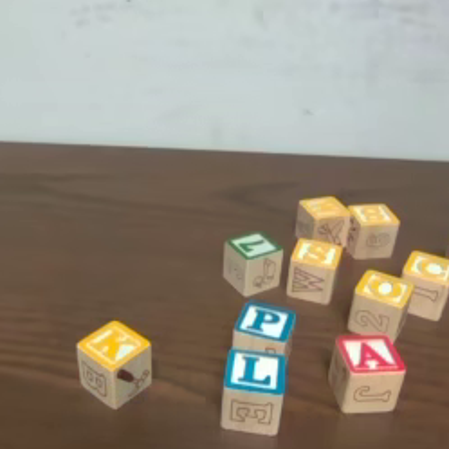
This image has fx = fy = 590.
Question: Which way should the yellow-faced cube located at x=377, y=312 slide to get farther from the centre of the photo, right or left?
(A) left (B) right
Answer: (B)

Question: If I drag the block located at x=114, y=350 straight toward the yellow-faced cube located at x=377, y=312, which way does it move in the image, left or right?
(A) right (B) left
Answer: (A)

